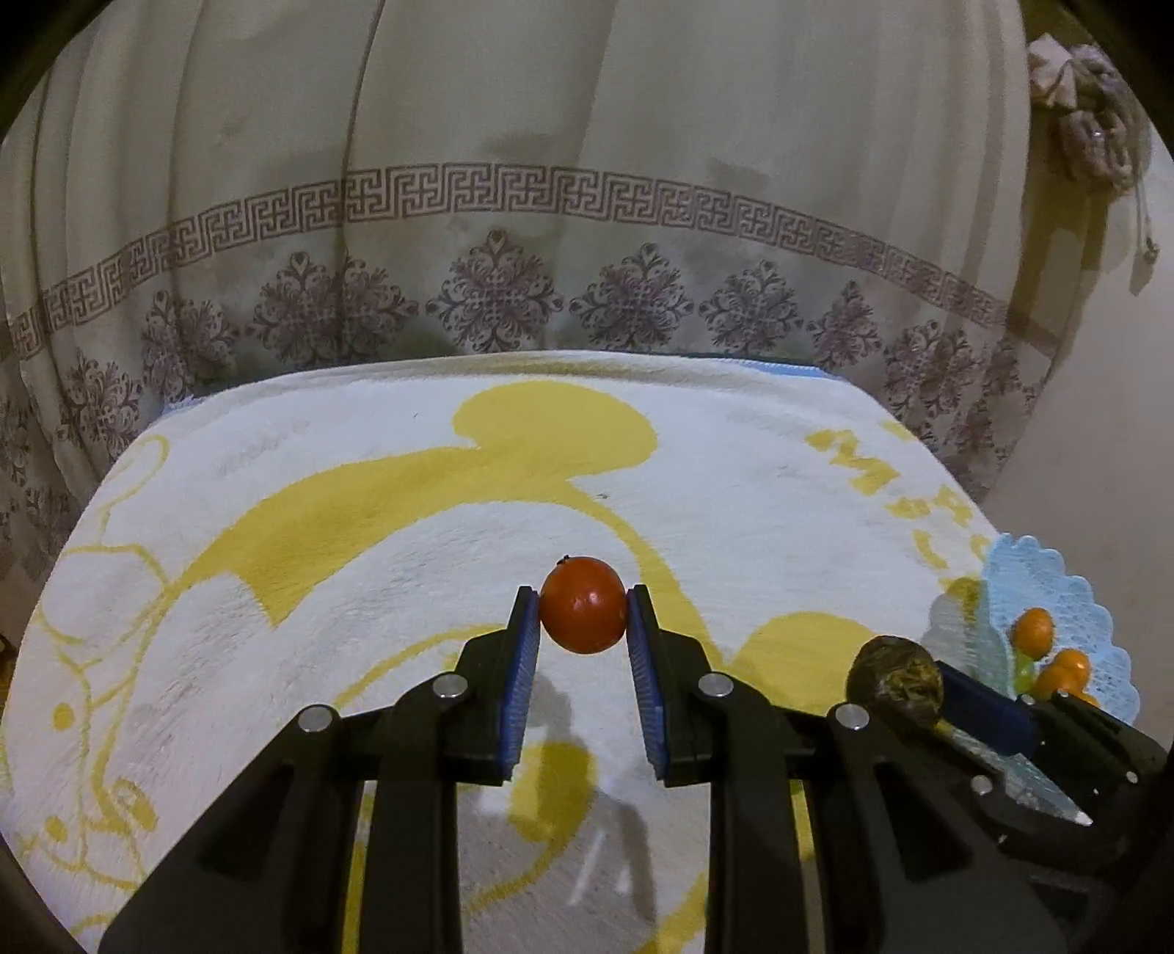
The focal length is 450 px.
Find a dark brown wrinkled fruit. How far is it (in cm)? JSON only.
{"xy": [894, 674], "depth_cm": 10.8}
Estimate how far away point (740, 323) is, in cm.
51.0
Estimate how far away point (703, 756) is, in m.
0.065
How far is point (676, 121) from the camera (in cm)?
32.8
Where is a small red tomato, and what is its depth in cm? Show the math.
Position in the image: (580, 601)
Opposite edges: (581, 653), (585, 557)
Apparent size = √((585 - 581)² + (653 - 557)²) = 96 px
Actual size ≈ 2.7 cm
Depth = focal length × actual size / apparent size = 450 × 2.7 / 96 = 12.7 cm
